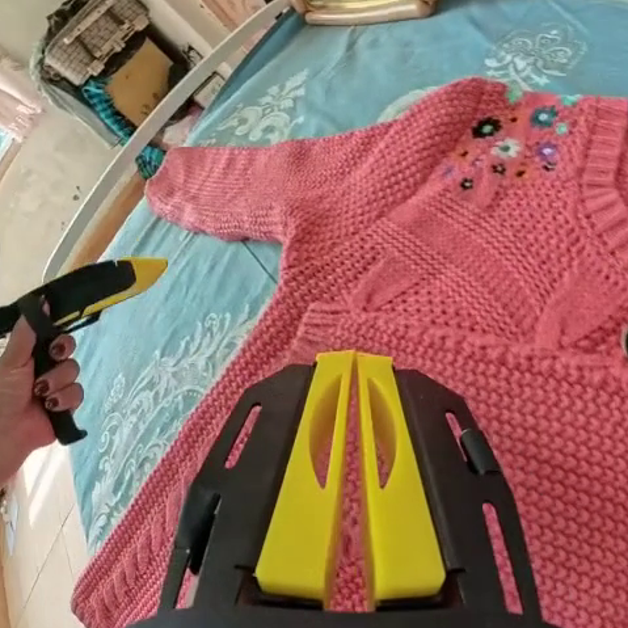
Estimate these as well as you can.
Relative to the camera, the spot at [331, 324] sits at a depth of 25.8 cm.
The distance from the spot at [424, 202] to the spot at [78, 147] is 281.7 cm.
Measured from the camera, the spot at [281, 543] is 6.0 cm away.
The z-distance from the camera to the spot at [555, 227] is 21.0 cm.
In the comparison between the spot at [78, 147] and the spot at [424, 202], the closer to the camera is the spot at [424, 202].
